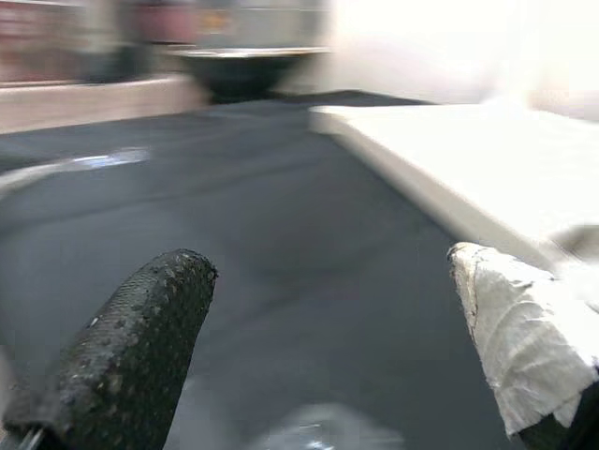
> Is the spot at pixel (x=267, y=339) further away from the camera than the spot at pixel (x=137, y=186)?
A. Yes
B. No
B
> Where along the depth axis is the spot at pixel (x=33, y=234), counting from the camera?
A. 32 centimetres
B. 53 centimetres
A
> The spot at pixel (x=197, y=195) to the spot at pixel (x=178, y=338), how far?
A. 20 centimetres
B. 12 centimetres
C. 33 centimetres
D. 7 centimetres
C
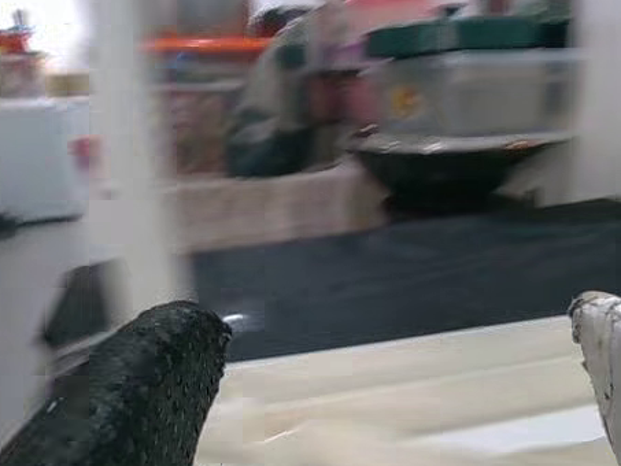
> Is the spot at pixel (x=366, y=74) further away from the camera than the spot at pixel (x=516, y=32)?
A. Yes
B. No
A
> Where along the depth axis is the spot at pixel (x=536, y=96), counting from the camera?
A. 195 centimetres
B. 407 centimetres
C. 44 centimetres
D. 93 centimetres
D
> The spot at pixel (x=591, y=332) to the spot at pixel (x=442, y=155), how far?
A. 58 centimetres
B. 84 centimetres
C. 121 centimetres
B
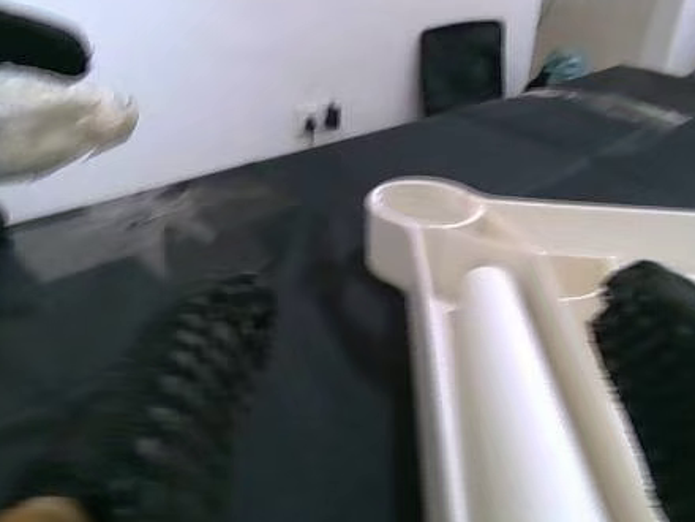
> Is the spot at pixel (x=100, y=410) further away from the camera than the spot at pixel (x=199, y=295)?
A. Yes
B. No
B
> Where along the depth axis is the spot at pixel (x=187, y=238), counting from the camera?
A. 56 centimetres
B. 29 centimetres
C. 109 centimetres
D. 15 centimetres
B
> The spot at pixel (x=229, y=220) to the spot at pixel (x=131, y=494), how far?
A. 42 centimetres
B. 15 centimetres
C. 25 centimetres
C
